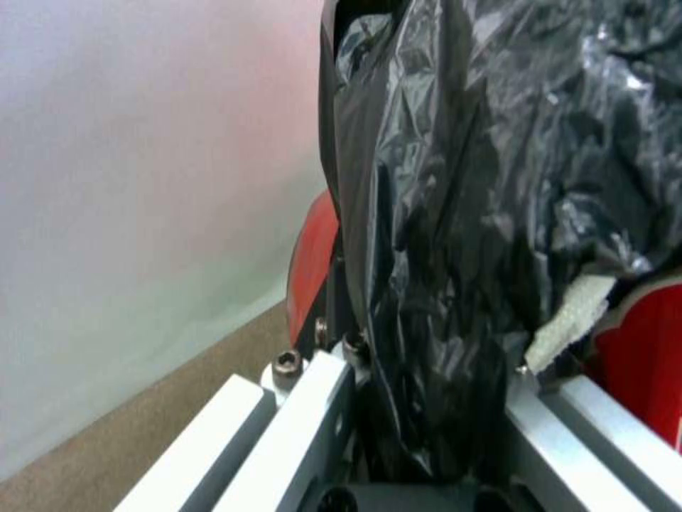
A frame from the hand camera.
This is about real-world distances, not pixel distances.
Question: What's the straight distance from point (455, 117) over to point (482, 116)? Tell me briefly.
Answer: Taking depth into account, point (455, 117) and point (482, 116) are 6mm apart.

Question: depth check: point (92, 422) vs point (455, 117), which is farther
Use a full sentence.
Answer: Between point (92, 422) and point (455, 117), the greater distance from the camera belongs to point (92, 422).

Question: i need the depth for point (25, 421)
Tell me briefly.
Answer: The distance from the camera to point (25, 421) is 339mm.

